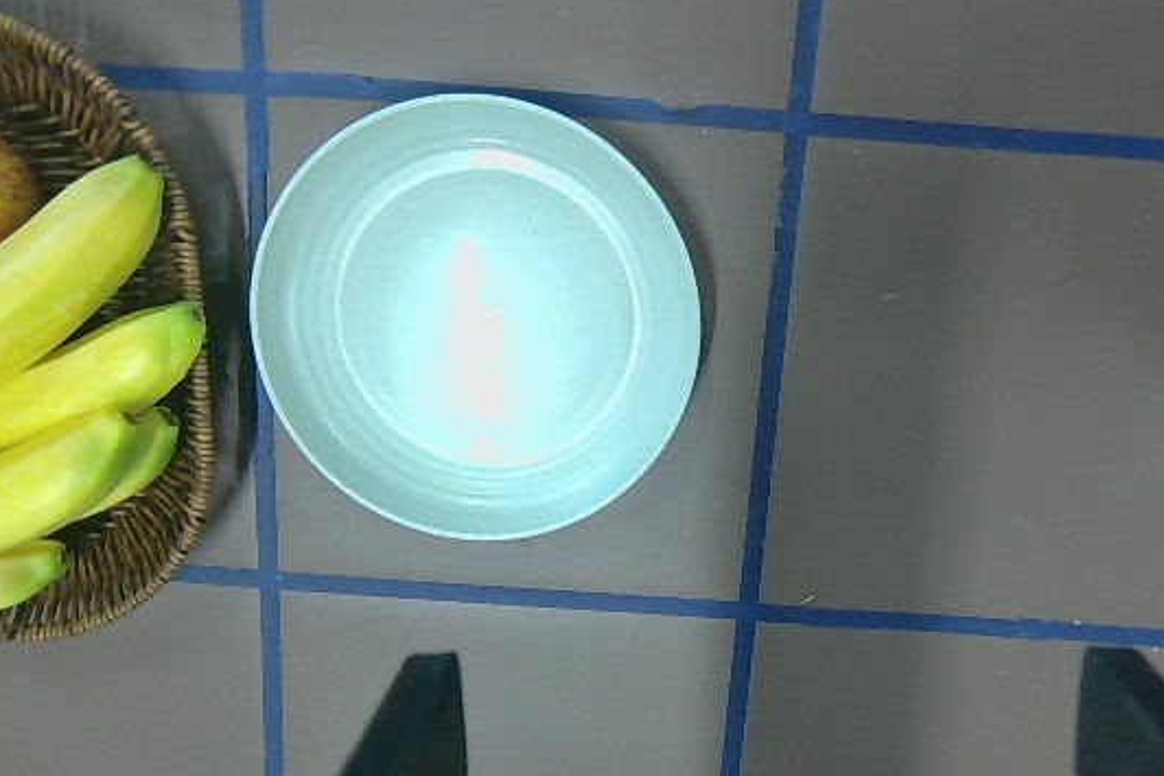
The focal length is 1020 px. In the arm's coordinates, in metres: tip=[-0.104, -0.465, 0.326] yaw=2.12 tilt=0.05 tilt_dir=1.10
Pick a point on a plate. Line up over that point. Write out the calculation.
Plate: at (475, 294)
Going straight down, the gripper lands at: (719, 336)
Offset right in the picture ≈ -0.110 m
Offset up in the picture ≈ 0.023 m
Picture right, in the arm's axes = (cos(yaw), sin(yaw)) = (cos(2.12), sin(2.12)) = (-0.522, 0.853)
Picture up, in the arm's axes = (-sin(yaw), cos(yaw)) = (-0.853, -0.522)
Move = offset right × picture right + offset up × picture up = -0.110 × (-0.522, 0.853) + 0.023 × (-0.853, -0.522) = (0.038, -0.106) m
Goal = tip + move = (-0.104, -0.465) + (0.038, -0.106) = (-0.066, -0.571) m
Length of the move = √(0.038² + (-0.106)²) = 0.113 m
Lined up already (within 0.02 m)? 0.113 ≥ 0.02, so no
